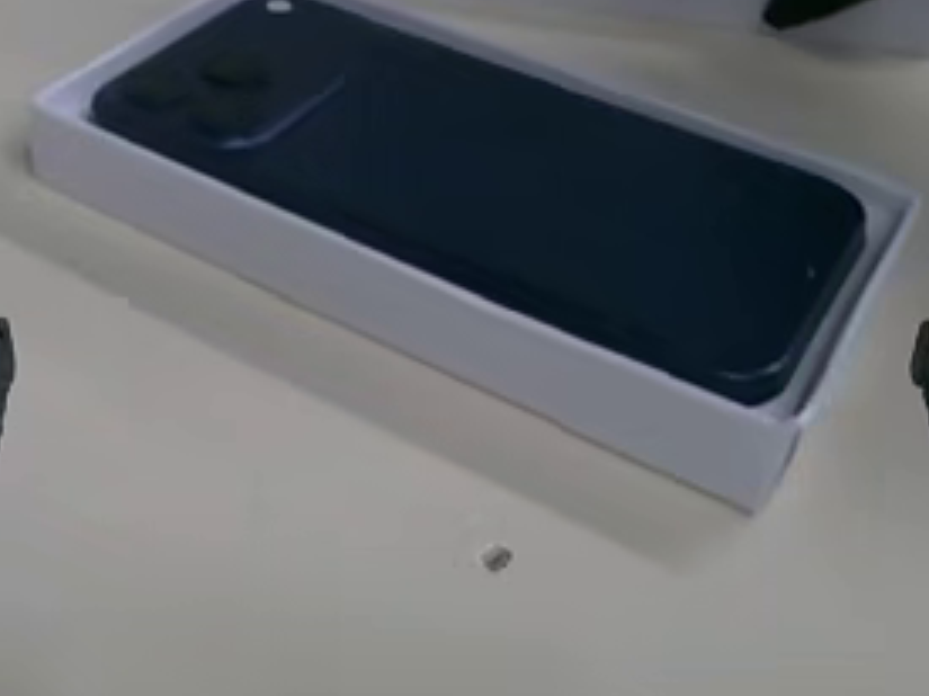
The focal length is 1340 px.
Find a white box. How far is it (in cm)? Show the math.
Pixel: (244, 231)
Endpoints: (139, 35), (841, 359)
Apparent size = sqrt((841 - 139)**2 + (359 - 35)**2) = 773 px
True size ~ 17.0 cm
Distance from the camera = focal length * true size / apparent size = 1340 * 17.0 / 773 = 29.5 cm
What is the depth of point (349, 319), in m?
0.264
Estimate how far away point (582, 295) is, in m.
0.247
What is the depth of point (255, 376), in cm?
25.3
